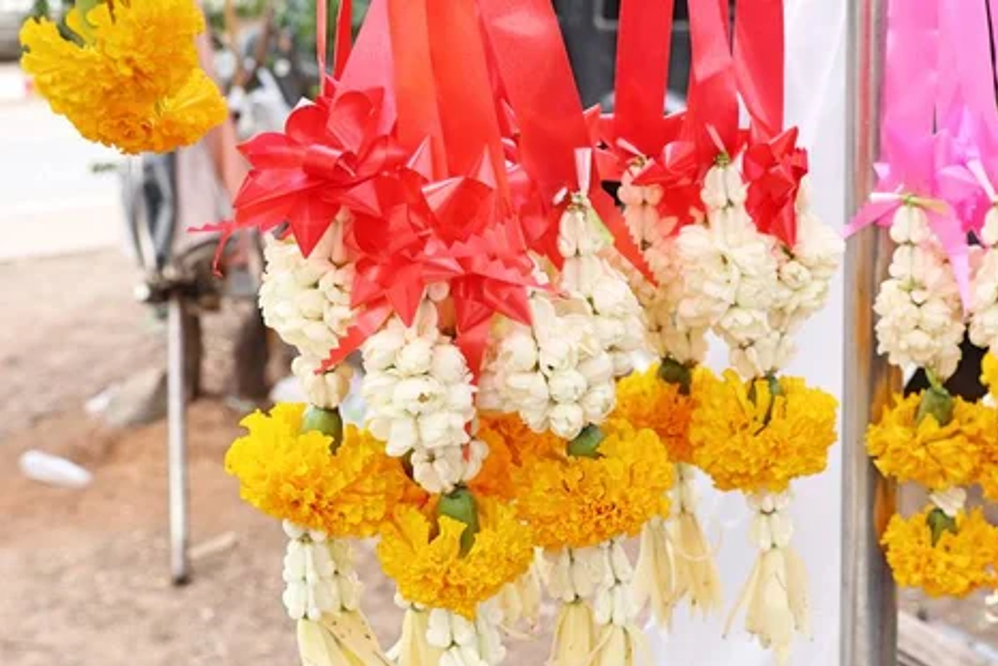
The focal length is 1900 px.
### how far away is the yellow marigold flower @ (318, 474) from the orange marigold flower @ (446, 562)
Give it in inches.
Straight line: 2.1 in.

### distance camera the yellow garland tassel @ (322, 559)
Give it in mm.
The yellow garland tassel @ (322, 559) sits about 687 mm away.

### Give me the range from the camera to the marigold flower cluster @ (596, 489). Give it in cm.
Roughly 67.9 cm.

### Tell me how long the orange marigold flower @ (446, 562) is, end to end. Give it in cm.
close to 5.4 cm

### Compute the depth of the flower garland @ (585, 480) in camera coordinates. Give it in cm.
Its depth is about 68.0 cm.

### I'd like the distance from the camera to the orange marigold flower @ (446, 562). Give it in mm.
The camera is 659 mm from the orange marigold flower @ (446, 562).

